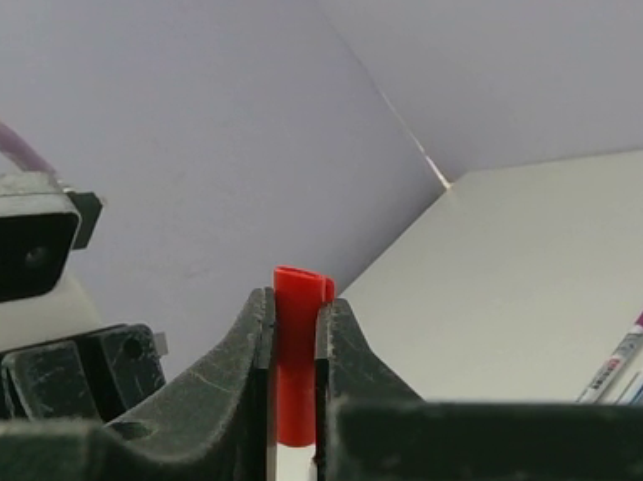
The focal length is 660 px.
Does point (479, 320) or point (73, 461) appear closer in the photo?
point (73, 461)

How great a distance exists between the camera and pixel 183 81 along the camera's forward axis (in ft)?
2.752

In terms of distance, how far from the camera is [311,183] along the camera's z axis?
0.920 metres

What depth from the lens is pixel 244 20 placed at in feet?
2.868

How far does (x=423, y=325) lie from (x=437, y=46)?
0.362 metres

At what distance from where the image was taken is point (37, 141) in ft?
2.507

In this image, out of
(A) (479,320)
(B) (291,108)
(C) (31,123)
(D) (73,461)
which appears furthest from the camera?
(B) (291,108)

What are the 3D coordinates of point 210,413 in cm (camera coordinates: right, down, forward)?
(-1.4, 2.2, 8.3)

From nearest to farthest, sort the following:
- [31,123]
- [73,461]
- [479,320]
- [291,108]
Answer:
[73,461] → [479,320] → [31,123] → [291,108]

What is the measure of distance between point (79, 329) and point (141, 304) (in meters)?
0.597

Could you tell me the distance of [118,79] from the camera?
0.803 meters

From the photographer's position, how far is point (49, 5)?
0.766 m

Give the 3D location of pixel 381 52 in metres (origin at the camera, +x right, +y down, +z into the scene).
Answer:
(0.084, -0.260, 0.906)

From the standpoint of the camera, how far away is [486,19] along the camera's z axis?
0.732 metres

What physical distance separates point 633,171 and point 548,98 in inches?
5.26

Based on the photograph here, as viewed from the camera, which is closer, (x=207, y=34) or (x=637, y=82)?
(x=637, y=82)

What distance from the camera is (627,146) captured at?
0.713 m

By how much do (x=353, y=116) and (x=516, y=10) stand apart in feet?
1.012

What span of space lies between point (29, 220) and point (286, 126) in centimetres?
70.8

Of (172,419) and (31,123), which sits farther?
(31,123)

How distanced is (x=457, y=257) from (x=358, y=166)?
9.91 inches

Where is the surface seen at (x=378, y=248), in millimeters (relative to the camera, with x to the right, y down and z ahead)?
(84, 12, 970)

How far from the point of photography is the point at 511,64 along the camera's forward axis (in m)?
0.753
